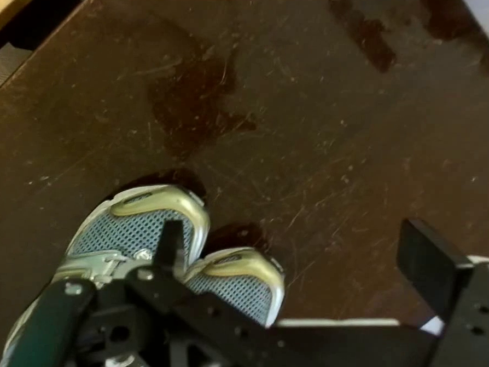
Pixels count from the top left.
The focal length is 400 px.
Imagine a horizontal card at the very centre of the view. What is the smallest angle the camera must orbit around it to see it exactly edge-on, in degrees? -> 73
